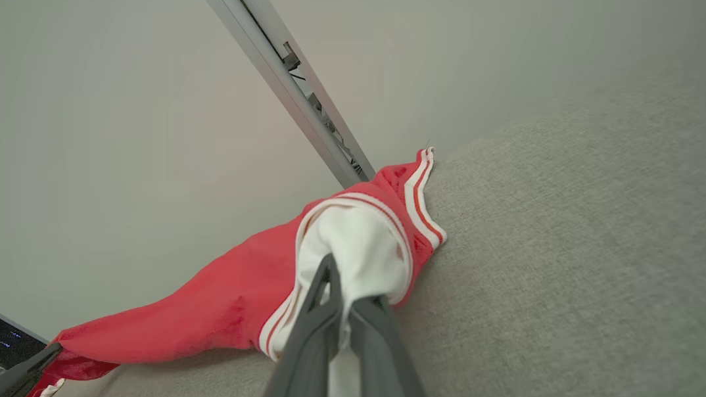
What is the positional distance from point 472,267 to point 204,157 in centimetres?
49.8

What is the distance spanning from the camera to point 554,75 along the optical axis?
49.2 cm

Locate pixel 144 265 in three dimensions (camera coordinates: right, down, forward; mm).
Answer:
(-457, 149, 684)

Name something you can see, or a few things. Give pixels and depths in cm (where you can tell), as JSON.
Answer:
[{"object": "white fabric panel", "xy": [358, 246]}, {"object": "pale wall", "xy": [85, 102], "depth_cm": 50.2}]

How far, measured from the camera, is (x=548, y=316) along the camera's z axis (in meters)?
0.158

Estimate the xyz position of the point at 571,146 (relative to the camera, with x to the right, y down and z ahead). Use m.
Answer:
(0.164, -0.039, 0.247)

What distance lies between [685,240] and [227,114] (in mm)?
539

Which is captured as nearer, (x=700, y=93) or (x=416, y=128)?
(x=700, y=93)

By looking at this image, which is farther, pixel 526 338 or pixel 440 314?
pixel 440 314

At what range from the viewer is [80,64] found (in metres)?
0.473

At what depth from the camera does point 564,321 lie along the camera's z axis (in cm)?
15.2

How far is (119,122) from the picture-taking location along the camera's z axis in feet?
1.708

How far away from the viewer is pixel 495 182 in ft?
0.838

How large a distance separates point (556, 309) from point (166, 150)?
59.2 centimetres

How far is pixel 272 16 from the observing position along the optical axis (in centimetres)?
45.1

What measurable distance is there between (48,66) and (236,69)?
299 mm

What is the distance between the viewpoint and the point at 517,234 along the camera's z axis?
20.8 cm

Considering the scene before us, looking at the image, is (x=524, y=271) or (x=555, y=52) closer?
(x=524, y=271)
